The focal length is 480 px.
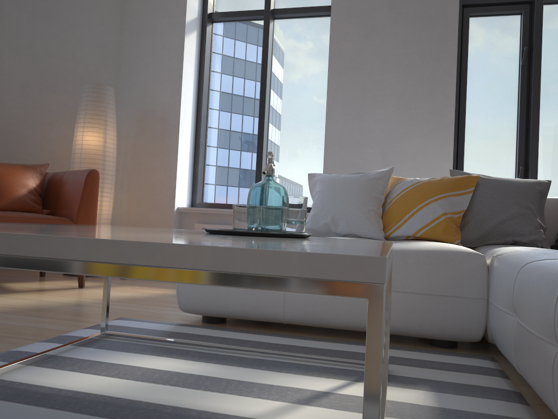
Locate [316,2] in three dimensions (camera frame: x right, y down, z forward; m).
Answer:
(0.35, -1.93, 4.51)

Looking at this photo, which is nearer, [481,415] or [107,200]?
[481,415]

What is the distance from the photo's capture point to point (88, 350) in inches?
65.8

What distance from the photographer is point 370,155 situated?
12.7 ft

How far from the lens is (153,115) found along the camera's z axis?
434cm

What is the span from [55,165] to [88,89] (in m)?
0.76

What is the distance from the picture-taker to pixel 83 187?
3165 mm

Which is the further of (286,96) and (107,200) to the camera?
(286,96)

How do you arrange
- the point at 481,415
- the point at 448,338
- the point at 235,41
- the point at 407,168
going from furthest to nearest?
the point at 235,41 → the point at 407,168 → the point at 448,338 → the point at 481,415

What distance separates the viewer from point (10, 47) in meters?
4.00

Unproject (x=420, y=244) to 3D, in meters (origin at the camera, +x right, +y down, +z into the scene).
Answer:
(0.61, 0.15, 2.08)

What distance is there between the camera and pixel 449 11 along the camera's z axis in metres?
3.77

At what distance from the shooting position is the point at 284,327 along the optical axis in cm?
229

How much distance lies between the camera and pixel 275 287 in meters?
0.62

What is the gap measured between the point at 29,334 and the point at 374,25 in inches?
130

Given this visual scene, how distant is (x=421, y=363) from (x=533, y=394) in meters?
0.37

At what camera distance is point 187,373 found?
1470mm

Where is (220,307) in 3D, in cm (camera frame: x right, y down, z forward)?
(-26, 44, 218)

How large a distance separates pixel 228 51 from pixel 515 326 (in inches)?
155

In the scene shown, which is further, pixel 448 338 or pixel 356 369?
pixel 448 338

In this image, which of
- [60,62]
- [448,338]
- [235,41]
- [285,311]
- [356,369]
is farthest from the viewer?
[235,41]

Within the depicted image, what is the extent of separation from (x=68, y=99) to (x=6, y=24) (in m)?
0.73

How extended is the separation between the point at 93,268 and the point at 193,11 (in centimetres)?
426
